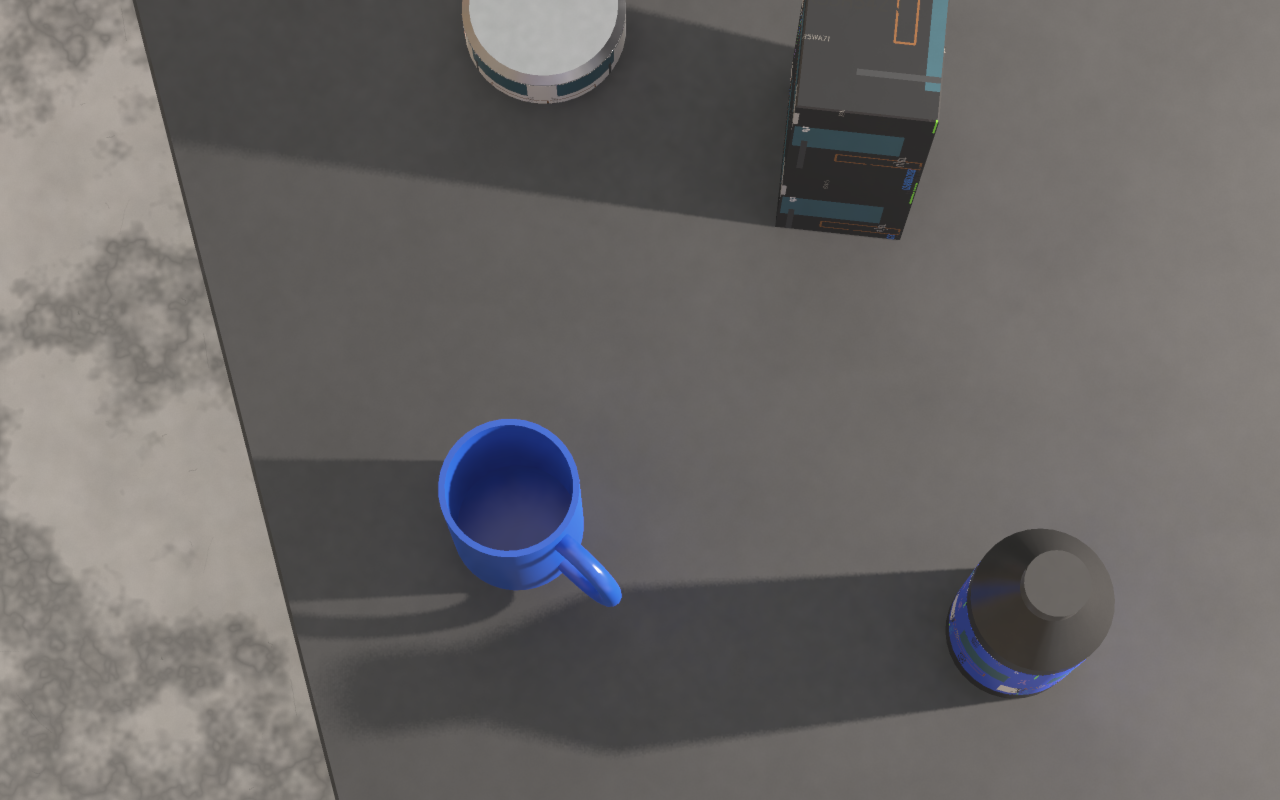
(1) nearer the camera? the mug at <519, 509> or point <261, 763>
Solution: The mug at <519, 509>.
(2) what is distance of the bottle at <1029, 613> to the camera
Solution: 3.8 feet.
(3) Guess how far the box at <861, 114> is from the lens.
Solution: 3.8 feet.
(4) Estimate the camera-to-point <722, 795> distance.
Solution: 4.2 feet.
